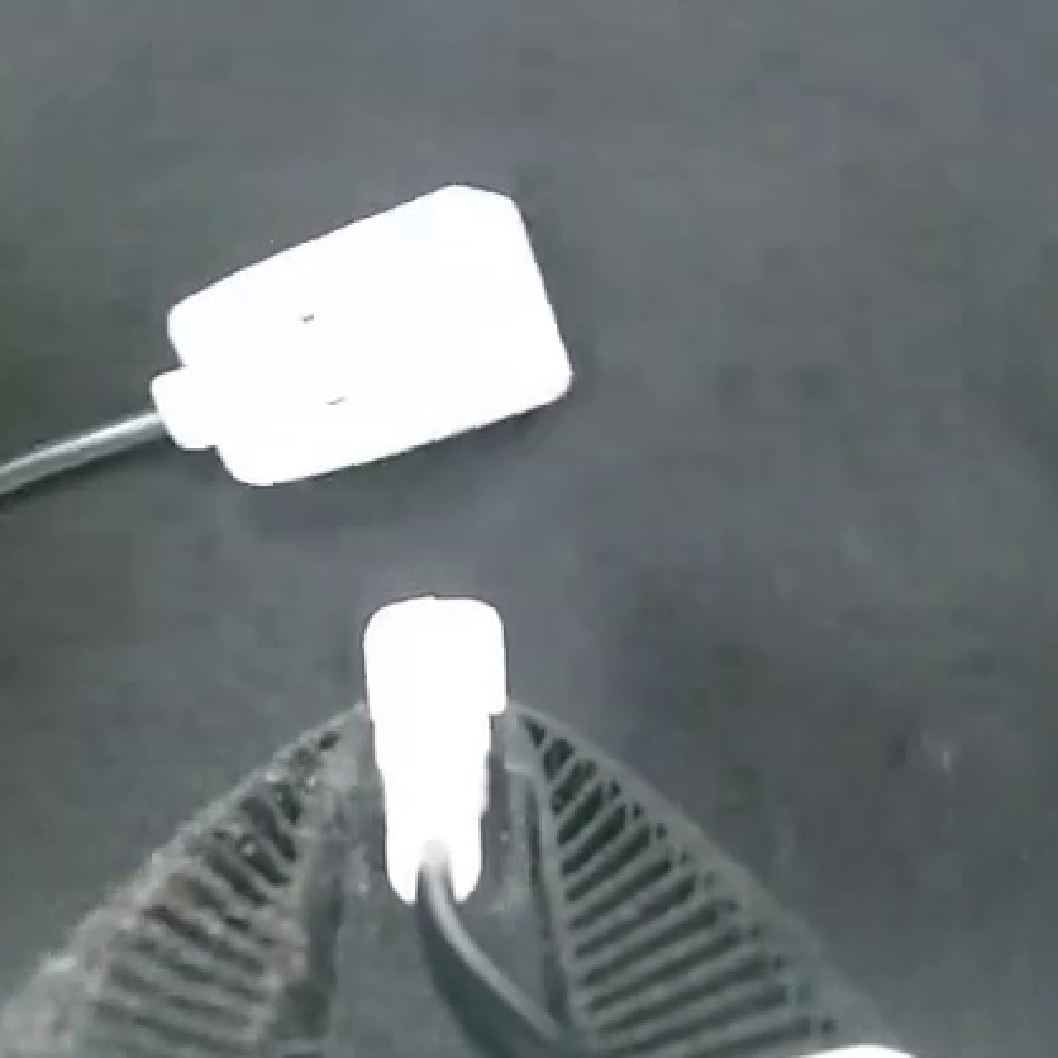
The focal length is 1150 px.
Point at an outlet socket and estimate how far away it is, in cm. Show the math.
Position in the image: (370, 335)
Edges: (159, 415), (543, 278)
Span in the image = √((543 - 159)² + (415 - 278)²) = 408 px
True span ≈ 6.1 cm
Depth = focal length · true span / span in the image = 1150 · 6.1 / 408 = 17.2 cm
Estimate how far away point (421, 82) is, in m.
0.18
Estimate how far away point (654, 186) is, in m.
0.18
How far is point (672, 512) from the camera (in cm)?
18.9
